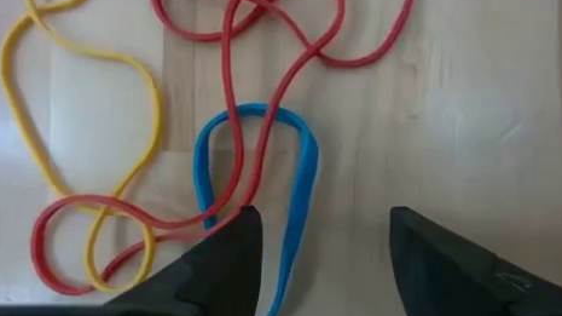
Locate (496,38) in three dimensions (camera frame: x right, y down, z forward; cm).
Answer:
(5.8, -3.2, 10.3)

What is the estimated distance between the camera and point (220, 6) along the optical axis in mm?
122

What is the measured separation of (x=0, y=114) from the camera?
0.465 feet

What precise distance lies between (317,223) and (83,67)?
9.4cm

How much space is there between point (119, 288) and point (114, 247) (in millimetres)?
13

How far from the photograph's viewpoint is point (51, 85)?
137mm

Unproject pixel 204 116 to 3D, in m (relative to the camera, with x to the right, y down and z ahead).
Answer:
(-0.024, -0.013, 0.122)

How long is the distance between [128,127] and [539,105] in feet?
0.396

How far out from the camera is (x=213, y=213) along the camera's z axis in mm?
117

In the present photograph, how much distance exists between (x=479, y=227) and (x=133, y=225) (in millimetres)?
103

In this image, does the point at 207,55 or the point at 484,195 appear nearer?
the point at 484,195

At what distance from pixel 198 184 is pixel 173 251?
0.077ft

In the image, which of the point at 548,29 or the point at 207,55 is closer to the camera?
the point at 548,29

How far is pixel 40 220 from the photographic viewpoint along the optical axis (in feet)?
0.437

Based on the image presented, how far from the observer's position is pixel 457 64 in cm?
10.5

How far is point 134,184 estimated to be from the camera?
0.419ft

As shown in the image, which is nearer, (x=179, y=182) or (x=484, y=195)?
(x=484, y=195)

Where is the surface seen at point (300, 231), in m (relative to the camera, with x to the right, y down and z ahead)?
(0.006, 0.021, 0.112)

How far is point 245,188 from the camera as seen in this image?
0.384ft

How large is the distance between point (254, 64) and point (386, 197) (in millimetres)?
55

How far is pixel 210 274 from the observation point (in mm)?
69
